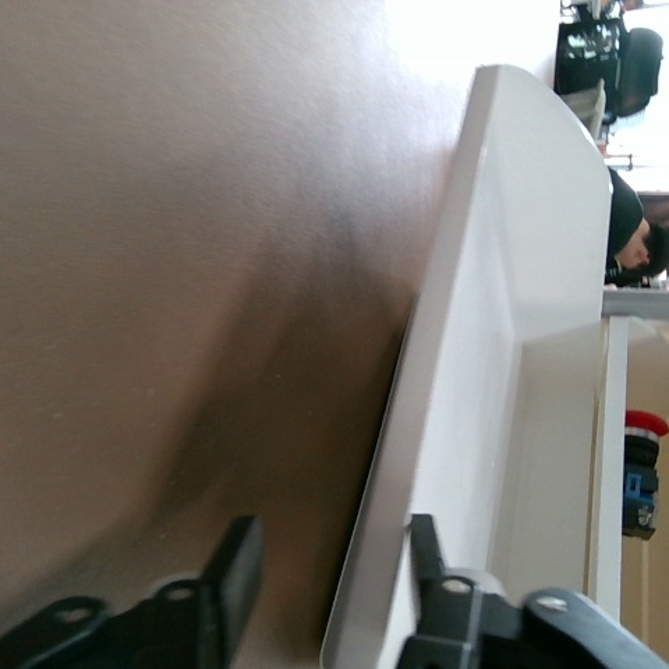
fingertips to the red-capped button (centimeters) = 26.0
